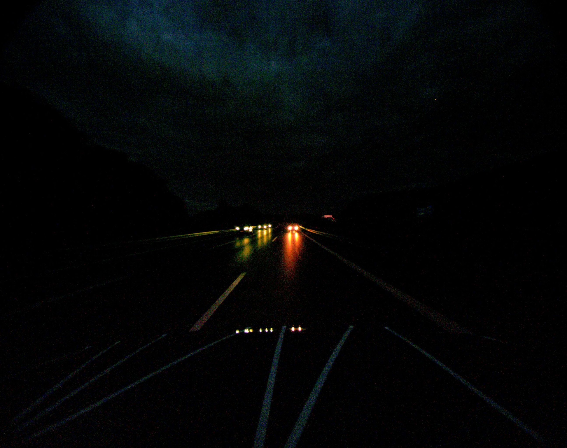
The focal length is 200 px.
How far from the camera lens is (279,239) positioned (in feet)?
67.2

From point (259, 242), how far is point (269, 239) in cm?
291

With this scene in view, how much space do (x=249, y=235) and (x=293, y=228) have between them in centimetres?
1578

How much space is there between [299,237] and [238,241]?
726 centimetres

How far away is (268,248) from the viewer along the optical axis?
529 inches

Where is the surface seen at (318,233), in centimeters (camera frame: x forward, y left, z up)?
(2140, -363, -77)

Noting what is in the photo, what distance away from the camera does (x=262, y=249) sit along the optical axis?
513 inches

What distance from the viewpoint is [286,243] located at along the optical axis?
1666cm

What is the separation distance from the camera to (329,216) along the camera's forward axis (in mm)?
69686

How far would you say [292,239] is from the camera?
68.5 ft

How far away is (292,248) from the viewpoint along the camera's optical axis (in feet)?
43.9

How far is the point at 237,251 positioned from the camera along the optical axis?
1225 cm

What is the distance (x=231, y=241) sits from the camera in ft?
62.2

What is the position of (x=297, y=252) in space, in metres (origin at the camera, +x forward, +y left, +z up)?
(11.34, -0.74, -1.50)

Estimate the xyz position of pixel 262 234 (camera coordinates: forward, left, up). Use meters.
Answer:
(28.54, 3.14, -1.24)
